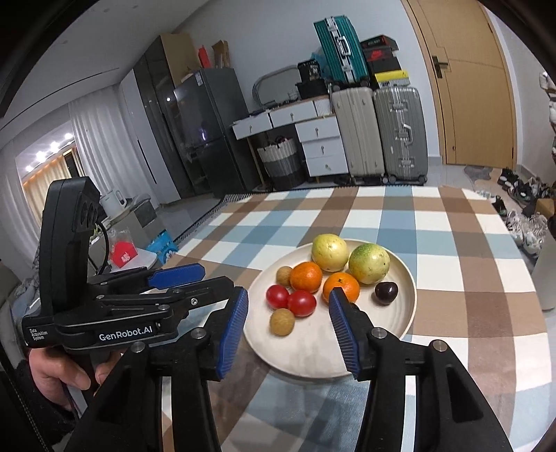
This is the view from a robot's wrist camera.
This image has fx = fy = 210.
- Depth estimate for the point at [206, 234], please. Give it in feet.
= 1.7
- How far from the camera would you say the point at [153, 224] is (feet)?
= 5.4
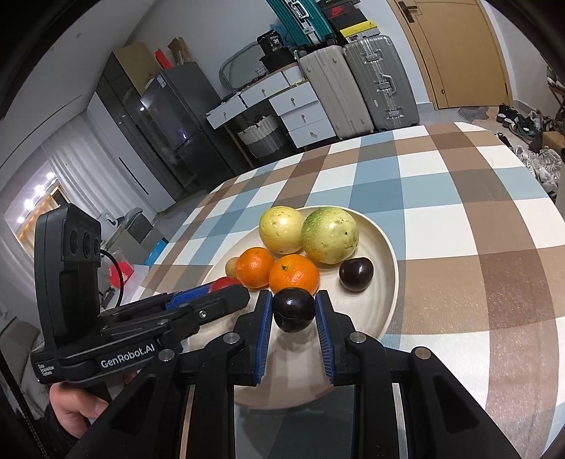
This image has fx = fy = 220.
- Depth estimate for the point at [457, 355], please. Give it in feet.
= 0.3
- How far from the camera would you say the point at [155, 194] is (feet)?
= 9.5
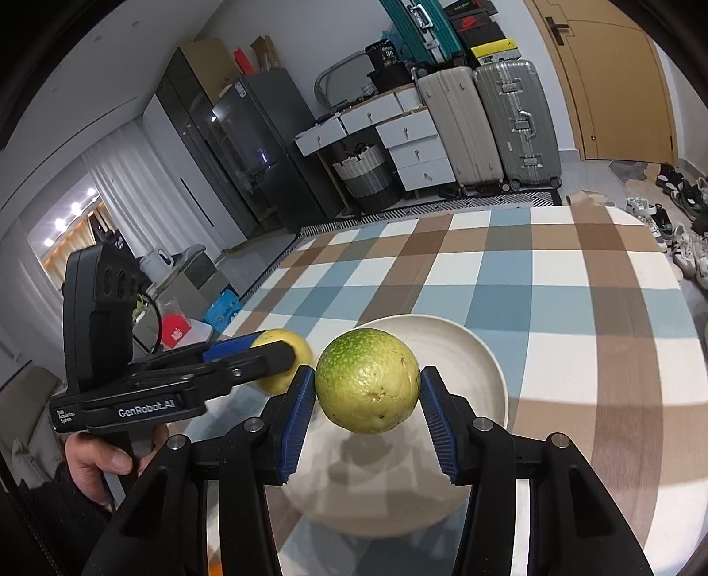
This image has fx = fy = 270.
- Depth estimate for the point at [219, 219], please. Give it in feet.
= 9.7
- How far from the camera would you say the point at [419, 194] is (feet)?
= 5.8
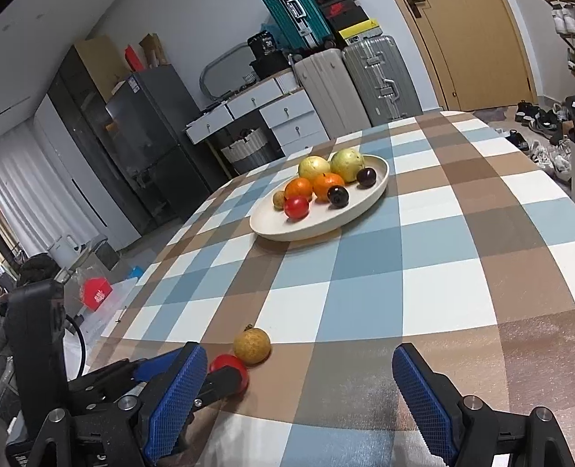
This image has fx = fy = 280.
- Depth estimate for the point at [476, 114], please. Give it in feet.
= 5.5
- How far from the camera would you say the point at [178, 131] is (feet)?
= 7.0
